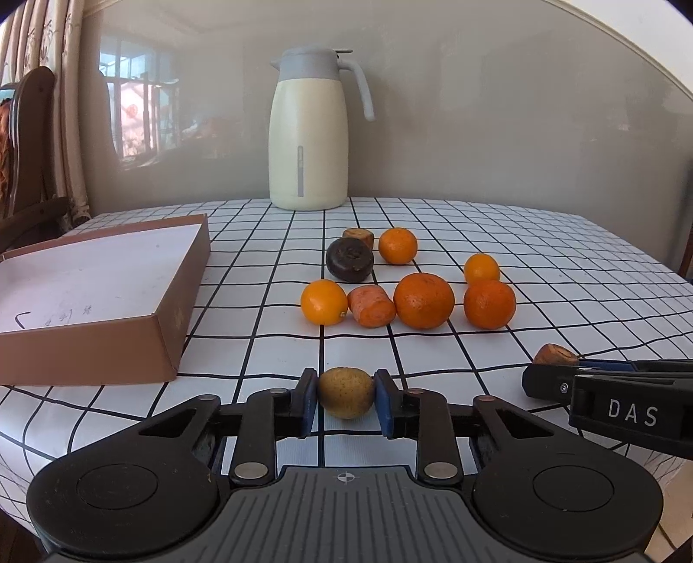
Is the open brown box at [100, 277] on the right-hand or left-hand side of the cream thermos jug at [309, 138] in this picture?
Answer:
Left.
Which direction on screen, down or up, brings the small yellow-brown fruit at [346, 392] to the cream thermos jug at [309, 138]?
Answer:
Up.
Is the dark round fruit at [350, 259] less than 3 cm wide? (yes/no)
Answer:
No.
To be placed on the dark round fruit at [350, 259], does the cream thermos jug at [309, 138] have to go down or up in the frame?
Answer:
Down.
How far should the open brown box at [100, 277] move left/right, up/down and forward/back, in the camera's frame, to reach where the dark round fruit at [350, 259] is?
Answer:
Right: 27.5 cm, up: 1.0 cm and back: 0.2 cm.
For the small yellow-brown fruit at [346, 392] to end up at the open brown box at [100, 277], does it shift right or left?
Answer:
Left.
